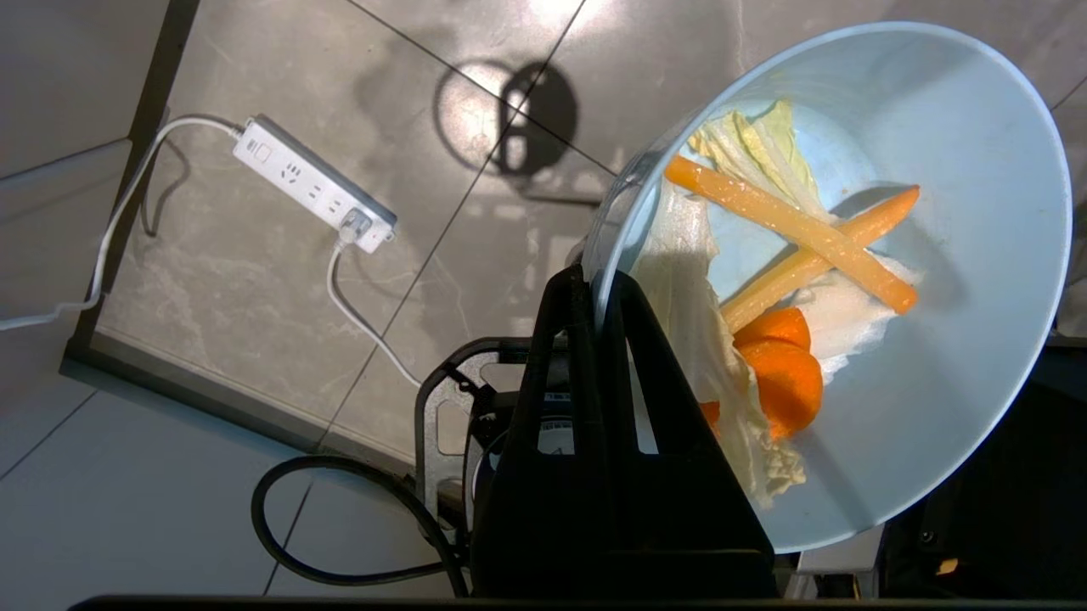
From the image, the width of the power strip is estimated at 6.2 cm.
